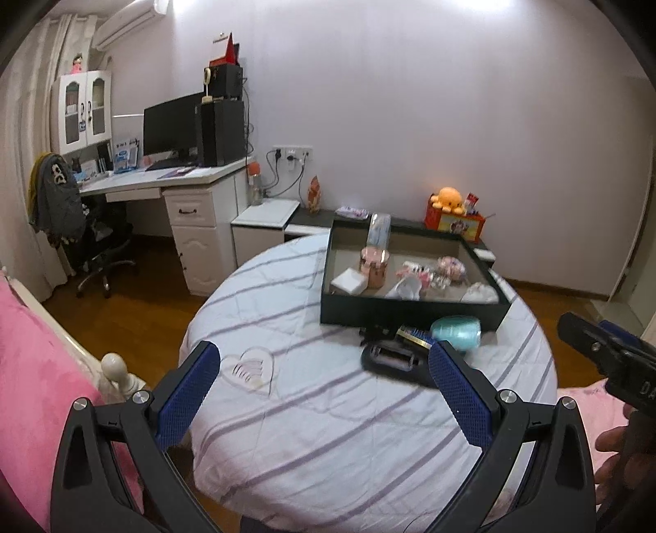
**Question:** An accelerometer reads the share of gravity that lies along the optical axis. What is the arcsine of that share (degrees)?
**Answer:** 33

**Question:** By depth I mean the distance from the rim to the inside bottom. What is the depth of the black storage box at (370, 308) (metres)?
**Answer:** 0.05

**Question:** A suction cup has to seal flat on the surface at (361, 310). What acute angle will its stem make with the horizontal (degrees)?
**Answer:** 1

